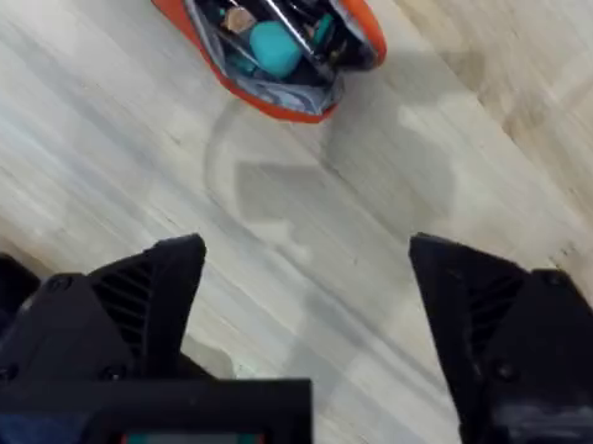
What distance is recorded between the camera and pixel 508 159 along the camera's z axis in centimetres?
40.6

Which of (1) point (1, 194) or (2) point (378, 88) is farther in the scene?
(1) point (1, 194)

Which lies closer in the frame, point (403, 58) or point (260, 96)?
point (260, 96)

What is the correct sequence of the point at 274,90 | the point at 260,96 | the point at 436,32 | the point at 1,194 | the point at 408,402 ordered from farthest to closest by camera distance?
1. the point at 408,402
2. the point at 1,194
3. the point at 436,32
4. the point at 274,90
5. the point at 260,96

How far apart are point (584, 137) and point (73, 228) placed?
1.564 ft

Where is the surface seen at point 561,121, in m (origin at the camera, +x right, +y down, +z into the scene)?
(0.234, -0.089, 0.394)

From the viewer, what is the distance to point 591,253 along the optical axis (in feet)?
1.435

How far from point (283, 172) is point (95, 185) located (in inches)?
6.76

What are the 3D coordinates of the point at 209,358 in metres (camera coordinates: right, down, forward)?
(-0.092, 0.144, 0.479)

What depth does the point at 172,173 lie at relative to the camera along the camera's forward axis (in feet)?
1.348

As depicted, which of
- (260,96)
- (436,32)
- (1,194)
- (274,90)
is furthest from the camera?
(1,194)

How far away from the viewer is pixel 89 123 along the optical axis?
395mm

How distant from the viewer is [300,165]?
0.409 m

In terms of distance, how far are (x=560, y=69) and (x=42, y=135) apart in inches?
17.77

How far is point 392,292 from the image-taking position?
1.485 feet

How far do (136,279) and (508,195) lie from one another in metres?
0.367

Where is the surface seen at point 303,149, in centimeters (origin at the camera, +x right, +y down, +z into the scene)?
(0.6, -6.5, 40.3)

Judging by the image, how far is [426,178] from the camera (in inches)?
16.21

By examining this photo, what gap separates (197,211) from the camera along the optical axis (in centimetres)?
42.3

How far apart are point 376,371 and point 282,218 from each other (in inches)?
7.89

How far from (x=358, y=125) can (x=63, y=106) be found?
0.256 m

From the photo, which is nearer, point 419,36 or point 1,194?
point 419,36

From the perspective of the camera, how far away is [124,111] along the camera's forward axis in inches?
15.43
